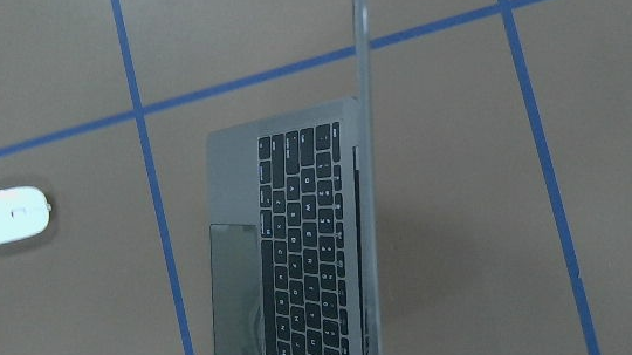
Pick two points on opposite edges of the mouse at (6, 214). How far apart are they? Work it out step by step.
Actual size ≈ 5.4 cm
Edges: (2, 190), (12, 242)
Size in pixels = √((12 − 2)² + (242 − 190)²) = 53 px
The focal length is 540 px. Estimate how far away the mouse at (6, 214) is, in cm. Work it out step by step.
Depth = focal length × actual size / size in pixels = 540 × 5.4 / 53 = 55.0 cm
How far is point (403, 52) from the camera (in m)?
0.512
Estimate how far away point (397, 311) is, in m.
0.517
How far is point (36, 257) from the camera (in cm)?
57.6
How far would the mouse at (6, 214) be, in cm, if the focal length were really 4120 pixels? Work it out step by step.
Depth = focal length × actual size / size in pixels = 4120 × 5.4 / 53 = 419.8 cm
